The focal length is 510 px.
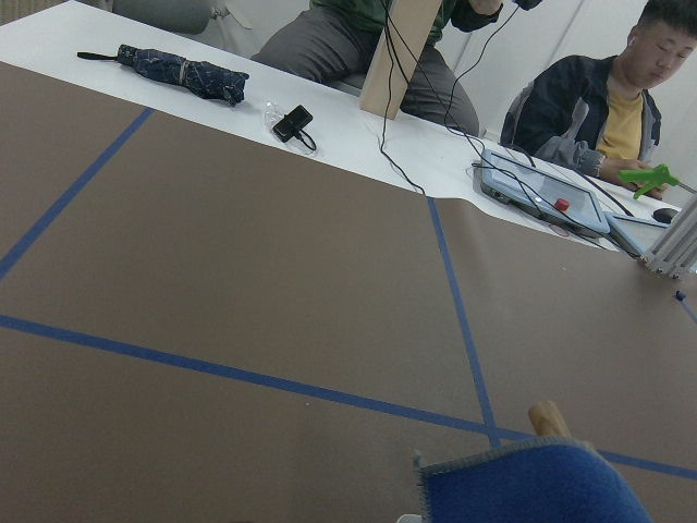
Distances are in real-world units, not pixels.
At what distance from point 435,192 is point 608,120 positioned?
3.079 feet

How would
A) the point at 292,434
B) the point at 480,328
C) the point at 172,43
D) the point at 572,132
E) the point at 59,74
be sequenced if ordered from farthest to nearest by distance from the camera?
the point at 572,132, the point at 172,43, the point at 59,74, the point at 480,328, the point at 292,434

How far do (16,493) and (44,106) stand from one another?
1.544 ft

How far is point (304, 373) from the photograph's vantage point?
1.317ft

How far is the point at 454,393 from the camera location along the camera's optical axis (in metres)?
0.44

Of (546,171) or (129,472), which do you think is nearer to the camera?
(129,472)

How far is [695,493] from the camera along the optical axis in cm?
44.1

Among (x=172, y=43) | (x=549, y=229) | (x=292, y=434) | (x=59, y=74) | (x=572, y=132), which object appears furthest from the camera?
(x=572, y=132)

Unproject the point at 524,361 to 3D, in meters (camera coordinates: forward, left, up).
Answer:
(0.508, -0.176, -0.097)

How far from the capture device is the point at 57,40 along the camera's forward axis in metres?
0.99

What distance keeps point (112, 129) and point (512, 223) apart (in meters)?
0.56

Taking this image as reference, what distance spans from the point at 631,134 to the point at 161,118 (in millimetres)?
1546

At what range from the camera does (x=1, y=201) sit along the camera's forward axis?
0.44 metres

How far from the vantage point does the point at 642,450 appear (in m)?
0.46

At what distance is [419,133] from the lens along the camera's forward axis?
1.27m

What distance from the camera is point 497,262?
651 mm

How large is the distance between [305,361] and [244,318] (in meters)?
0.06

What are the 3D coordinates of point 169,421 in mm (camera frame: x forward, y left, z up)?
(331, 117, -102)

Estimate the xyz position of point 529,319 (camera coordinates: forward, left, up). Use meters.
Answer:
(0.571, -0.204, -0.062)

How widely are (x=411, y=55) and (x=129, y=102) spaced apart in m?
0.76

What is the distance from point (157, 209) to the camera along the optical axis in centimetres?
50.1

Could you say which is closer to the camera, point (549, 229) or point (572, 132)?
point (549, 229)

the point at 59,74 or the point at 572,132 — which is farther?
the point at 572,132
